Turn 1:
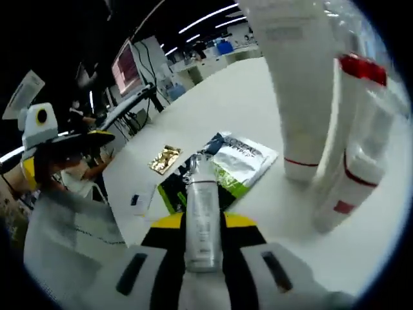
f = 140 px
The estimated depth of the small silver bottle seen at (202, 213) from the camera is 0.102 meters.
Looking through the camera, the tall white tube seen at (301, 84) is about 0.061 meters away.
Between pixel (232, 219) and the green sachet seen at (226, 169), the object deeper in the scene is the green sachet seen at (226, 169).
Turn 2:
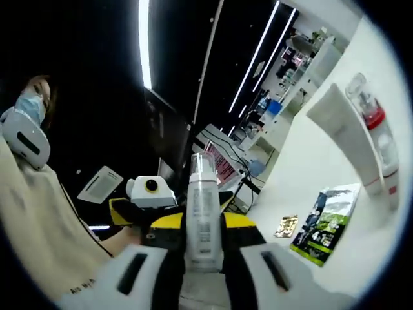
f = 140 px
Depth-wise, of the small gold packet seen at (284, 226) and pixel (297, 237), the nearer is pixel (297, 237).
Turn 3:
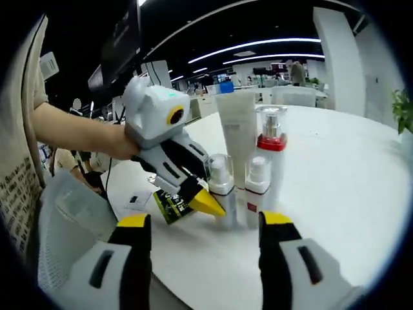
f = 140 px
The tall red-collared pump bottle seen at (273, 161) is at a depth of 0.148 meters.
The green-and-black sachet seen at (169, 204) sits 0.262 meters from the camera.
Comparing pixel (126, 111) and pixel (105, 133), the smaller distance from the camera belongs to pixel (126, 111).
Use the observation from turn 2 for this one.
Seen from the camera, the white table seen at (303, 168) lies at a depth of 0.379 meters.
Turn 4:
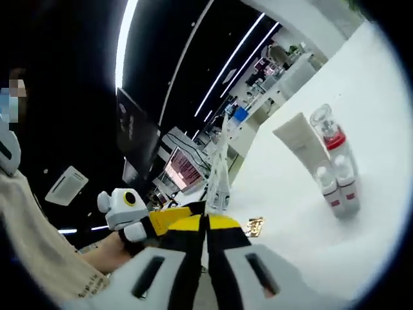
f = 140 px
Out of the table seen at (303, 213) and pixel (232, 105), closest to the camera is the table seen at (303, 213).
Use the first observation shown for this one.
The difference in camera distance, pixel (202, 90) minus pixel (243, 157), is 0.344 meters.
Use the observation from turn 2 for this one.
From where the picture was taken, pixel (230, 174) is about 0.673 meters away.
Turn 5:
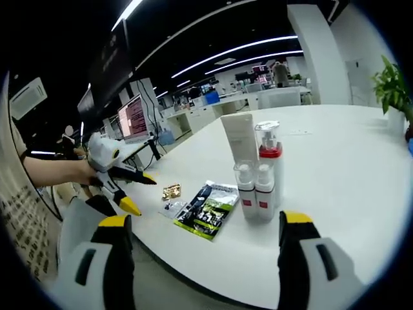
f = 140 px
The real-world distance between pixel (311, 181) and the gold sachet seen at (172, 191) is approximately 0.394 meters.
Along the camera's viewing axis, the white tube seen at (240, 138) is 0.217 meters out.
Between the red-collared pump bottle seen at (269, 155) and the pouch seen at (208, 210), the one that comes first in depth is the red-collared pump bottle.
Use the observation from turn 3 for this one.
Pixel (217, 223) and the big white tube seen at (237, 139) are 0.130 meters apart.
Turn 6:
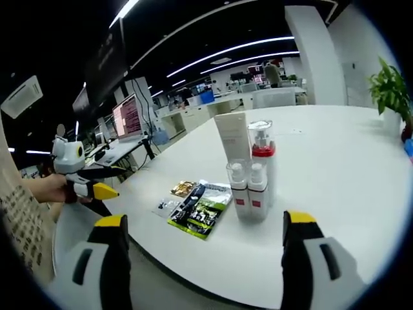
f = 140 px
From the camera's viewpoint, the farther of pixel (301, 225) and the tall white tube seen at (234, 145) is the tall white tube seen at (234, 145).
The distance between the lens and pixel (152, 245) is 0.226 meters.
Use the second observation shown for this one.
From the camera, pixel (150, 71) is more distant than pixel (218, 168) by 0.767 meters.
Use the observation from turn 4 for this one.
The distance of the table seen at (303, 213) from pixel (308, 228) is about 0.042 meters.
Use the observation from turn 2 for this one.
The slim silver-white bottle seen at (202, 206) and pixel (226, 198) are 0.073 meters apart.
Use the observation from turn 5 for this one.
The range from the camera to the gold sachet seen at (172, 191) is 0.405 meters.
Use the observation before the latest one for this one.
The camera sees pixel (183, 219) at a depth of 0.284 meters.
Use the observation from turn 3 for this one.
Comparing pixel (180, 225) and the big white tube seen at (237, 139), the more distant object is pixel (180, 225).
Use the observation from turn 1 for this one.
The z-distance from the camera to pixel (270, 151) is 0.168 meters.
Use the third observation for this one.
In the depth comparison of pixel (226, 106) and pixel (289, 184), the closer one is pixel (226, 106).
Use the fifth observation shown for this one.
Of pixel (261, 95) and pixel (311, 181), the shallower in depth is pixel (311, 181).
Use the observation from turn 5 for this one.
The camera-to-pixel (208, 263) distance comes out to 0.173 meters.
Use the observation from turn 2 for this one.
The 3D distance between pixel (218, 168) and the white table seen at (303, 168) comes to 0.455 meters.
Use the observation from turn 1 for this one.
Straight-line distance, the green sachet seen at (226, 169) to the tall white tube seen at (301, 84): 0.137 meters.
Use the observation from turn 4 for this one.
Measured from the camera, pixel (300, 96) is 0.676 meters away.
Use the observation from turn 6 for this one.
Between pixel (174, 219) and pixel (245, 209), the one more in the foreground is pixel (245, 209).
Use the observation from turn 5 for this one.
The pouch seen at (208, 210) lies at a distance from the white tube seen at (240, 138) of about 0.175 meters.
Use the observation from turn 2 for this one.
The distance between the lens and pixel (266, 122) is 2.796 meters.
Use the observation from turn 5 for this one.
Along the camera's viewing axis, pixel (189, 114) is 3.120 meters out.
